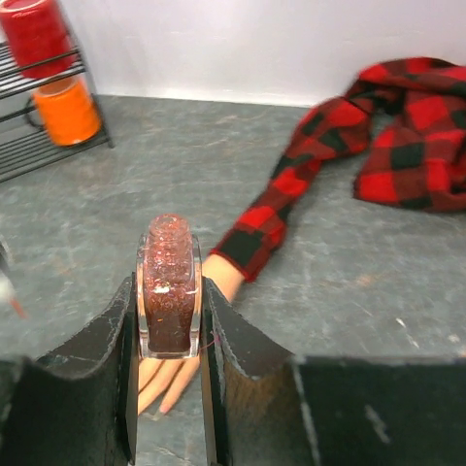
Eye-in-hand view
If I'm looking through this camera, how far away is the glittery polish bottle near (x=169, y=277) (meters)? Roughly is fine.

0.11

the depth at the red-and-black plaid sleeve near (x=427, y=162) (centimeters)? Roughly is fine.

44

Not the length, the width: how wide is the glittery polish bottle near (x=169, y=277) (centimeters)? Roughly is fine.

2

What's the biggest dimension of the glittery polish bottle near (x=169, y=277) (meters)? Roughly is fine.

0.05

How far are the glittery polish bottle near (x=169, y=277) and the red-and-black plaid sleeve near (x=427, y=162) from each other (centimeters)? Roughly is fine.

45

